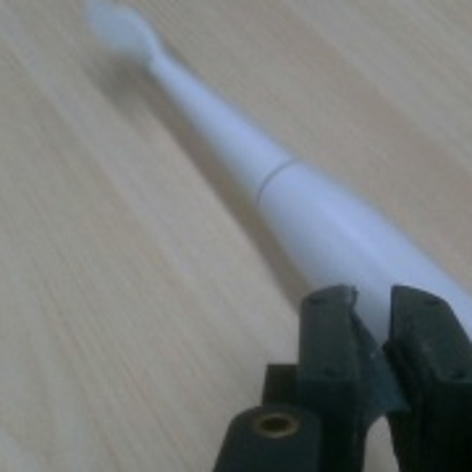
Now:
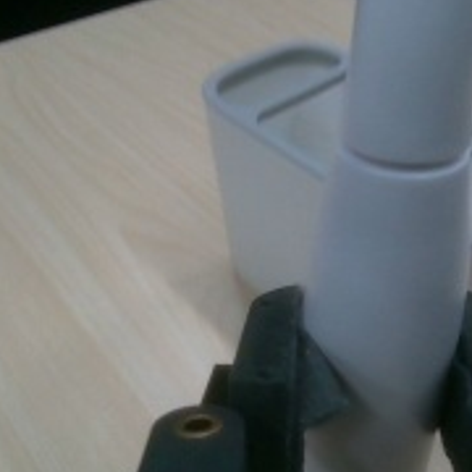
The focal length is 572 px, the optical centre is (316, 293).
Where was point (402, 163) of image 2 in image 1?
moved
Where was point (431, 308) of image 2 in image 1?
moved
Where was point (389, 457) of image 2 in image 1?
moved
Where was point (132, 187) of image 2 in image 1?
out of view
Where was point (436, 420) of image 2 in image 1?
on the gripper
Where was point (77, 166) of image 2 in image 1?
out of view
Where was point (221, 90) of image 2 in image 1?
out of view
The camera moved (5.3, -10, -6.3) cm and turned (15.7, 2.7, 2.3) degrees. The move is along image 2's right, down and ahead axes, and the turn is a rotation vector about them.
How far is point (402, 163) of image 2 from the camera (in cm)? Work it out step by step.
Same point in image 1: it moved, so can't triangulate
Depth by eye ~ 7.2 cm
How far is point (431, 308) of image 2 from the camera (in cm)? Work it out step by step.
Same point in image 1: it moved, so can't triangulate
Depth by eye ~ 8.1 cm
